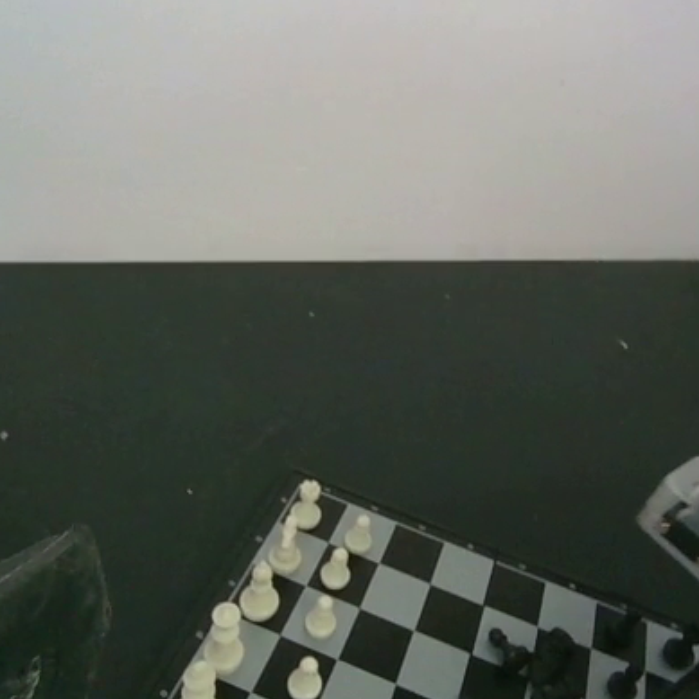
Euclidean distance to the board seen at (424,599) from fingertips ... 0.316 meters.
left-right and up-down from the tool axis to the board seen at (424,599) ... Left: 0.004 meters, down: 0.230 meters.
